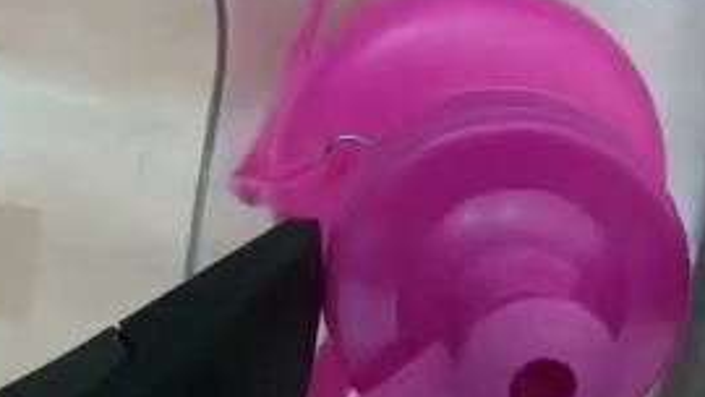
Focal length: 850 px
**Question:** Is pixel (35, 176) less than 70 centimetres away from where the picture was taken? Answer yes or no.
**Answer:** yes

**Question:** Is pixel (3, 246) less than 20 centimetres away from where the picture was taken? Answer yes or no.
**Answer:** no

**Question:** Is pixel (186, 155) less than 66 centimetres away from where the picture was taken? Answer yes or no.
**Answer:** yes

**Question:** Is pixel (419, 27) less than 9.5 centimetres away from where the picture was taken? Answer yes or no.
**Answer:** no

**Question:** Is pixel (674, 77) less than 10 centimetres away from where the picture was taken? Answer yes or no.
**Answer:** no

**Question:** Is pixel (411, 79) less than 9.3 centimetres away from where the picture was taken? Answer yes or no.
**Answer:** no

